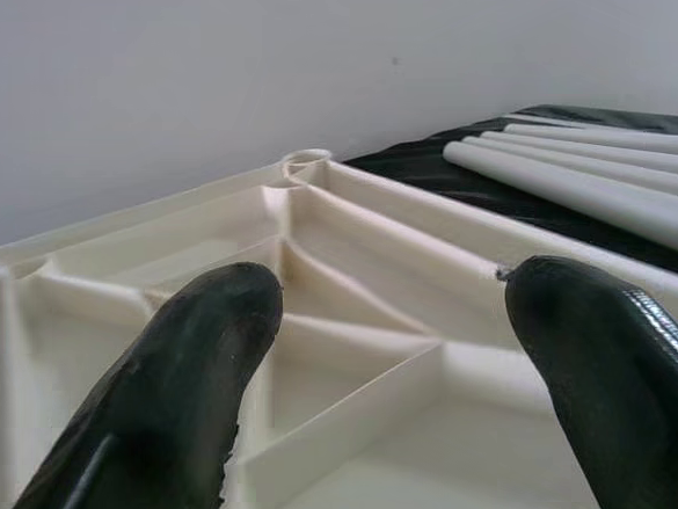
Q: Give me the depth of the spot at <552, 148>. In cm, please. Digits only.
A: 50.6
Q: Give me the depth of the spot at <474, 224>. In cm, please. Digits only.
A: 31.7
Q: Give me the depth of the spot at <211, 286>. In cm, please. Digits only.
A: 8.1
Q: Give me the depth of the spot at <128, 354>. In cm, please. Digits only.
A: 6.5
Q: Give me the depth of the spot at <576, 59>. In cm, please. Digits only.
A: 85.8
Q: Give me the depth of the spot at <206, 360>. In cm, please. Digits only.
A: 6.7
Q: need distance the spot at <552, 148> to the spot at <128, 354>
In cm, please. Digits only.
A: 52.8
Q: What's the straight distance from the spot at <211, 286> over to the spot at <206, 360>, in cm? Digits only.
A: 1.7
